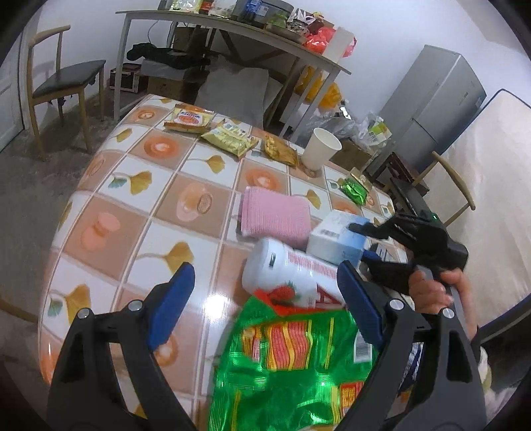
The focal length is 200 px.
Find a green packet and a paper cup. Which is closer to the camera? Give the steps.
Green packet: pixel (294, 368), depth ≈ 16.7 cm
Paper cup: pixel (323, 144), depth ≈ 40.0 cm
Comparison: 16.7 < 40.0
Closer to the camera: green packet
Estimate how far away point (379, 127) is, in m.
1.627
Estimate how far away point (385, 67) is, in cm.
143.4
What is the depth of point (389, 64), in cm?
139.3
